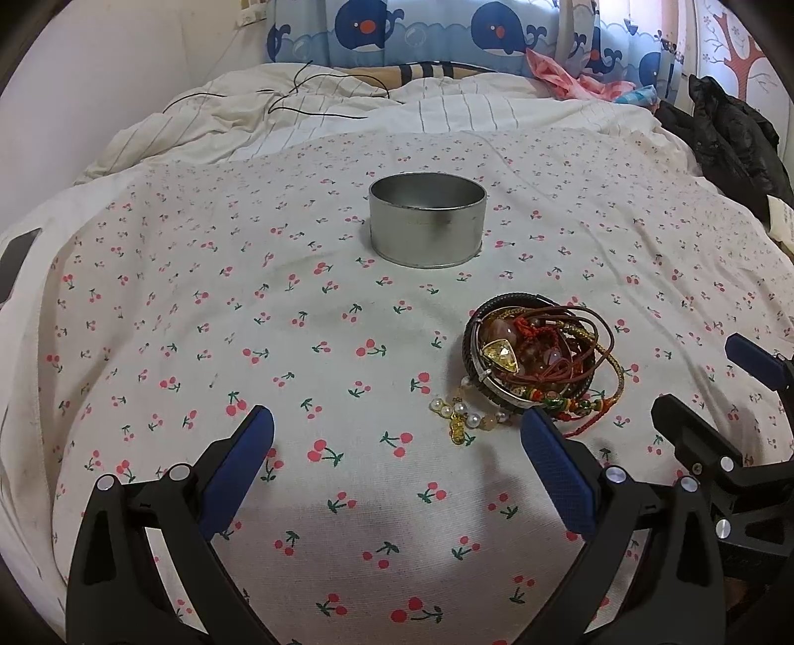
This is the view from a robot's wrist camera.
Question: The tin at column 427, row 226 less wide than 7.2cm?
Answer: No.

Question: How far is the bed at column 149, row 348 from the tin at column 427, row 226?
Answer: Roughly 24.6cm.

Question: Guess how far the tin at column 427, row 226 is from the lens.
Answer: Roughly 21.0cm.

